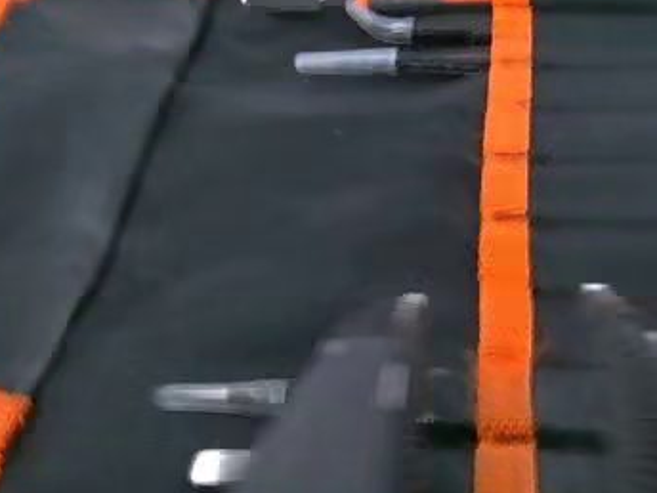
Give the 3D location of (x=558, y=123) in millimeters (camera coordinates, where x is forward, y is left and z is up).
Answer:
(149, -47, 25)

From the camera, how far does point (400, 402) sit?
0.071 metres

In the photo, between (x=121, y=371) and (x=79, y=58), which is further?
(x=79, y=58)

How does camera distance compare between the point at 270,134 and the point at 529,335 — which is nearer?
the point at 529,335

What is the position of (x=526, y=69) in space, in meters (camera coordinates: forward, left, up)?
(0.159, -0.043, 0.038)

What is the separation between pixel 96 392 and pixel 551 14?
126 millimetres

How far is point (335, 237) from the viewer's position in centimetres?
14.8

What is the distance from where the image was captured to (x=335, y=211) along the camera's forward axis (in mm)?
153

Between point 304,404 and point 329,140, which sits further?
point 329,140

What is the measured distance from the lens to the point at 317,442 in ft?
0.217

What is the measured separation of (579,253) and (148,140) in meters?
0.096

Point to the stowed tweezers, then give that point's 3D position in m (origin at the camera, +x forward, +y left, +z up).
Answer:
(235, 398), at (0.127, 0.015, -0.025)

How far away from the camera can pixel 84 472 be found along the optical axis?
124 millimetres

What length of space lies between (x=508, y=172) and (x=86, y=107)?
9.7cm

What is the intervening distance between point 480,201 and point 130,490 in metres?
0.079

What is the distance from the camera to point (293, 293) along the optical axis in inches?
5.52

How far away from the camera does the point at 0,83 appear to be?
18.8cm

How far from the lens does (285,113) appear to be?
174 mm
